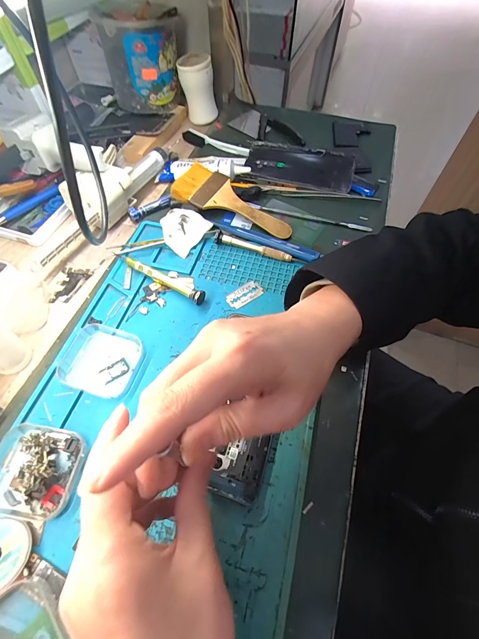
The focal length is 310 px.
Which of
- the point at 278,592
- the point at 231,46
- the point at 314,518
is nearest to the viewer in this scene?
the point at 278,592

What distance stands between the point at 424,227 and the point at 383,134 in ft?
0.997

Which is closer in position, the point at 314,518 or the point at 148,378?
the point at 314,518

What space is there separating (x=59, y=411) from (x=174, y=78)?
1.700 ft

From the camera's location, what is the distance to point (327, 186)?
422 millimetres

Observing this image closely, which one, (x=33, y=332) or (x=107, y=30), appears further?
(x=107, y=30)

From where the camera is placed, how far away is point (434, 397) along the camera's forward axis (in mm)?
499

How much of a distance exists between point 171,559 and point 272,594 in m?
0.107

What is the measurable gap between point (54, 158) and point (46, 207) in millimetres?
62

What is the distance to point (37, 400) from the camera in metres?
0.274

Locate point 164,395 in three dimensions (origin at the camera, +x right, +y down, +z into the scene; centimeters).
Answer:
(-3.4, 3.4, 13.7)

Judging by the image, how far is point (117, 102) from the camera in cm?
51.2

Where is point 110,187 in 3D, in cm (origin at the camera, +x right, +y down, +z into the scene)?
(-15.6, -15.9, 36.8)

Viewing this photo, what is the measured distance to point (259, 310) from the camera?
323 mm

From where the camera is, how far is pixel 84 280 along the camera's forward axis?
0.351 m

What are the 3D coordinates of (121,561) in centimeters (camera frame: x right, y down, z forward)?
(-5.0, 10.2, 12.8)

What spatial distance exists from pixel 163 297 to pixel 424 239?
10.19 inches

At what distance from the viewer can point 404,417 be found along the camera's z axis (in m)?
0.469

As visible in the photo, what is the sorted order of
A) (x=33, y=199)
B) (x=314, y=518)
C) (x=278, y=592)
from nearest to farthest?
(x=278, y=592)
(x=314, y=518)
(x=33, y=199)

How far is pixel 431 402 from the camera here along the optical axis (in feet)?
1.615

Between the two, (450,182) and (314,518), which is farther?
(450,182)

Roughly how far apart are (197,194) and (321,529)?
377 millimetres

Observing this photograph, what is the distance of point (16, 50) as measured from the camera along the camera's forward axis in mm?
377
